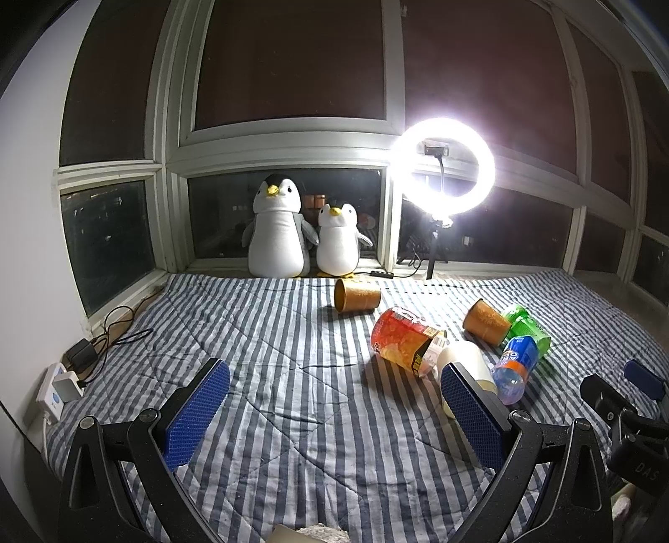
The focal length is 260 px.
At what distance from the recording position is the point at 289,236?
26.52 inches

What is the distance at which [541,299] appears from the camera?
0.584 m

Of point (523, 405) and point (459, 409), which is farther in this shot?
point (523, 405)

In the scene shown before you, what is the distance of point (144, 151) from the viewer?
22.31 inches

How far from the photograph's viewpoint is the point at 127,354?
0.361 metres

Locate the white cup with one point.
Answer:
(468, 359)

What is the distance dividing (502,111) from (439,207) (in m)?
0.507

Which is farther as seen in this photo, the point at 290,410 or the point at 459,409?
the point at 290,410

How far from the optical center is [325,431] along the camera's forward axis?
27.8 centimetres

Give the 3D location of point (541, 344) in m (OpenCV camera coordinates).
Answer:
(0.371, 0.109, 0.347)

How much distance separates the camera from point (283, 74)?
567 mm

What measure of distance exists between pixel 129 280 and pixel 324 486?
2.524ft

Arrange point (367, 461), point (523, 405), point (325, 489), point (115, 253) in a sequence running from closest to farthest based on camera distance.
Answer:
1. point (325, 489)
2. point (367, 461)
3. point (523, 405)
4. point (115, 253)

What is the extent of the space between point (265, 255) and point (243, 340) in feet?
0.979

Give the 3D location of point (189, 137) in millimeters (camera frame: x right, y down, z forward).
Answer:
(-460, -464, 614)

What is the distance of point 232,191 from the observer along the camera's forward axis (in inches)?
29.59

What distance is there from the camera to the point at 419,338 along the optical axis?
34.5cm

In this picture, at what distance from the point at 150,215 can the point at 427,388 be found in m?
0.891
